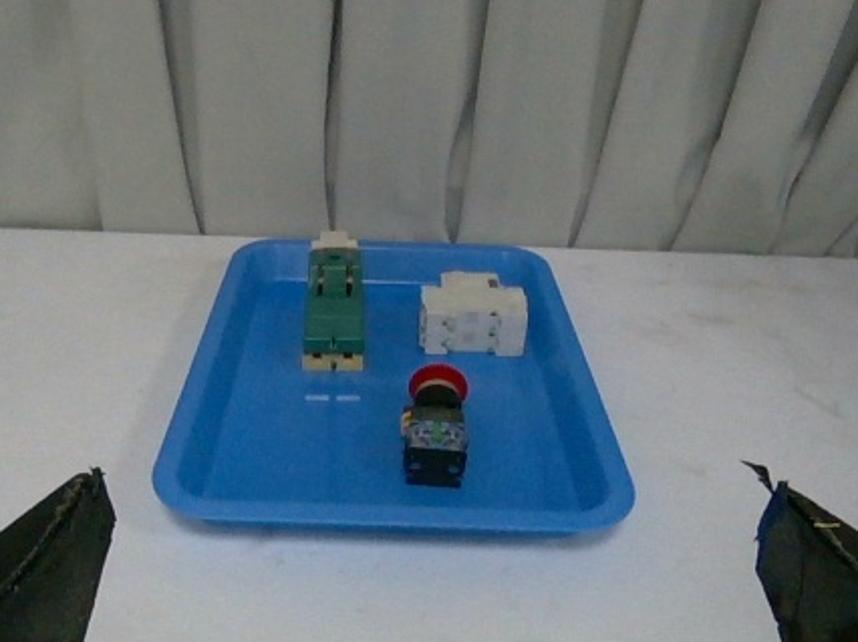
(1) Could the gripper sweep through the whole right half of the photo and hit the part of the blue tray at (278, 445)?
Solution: No.
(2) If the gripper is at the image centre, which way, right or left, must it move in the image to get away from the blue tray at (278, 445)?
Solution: Right.
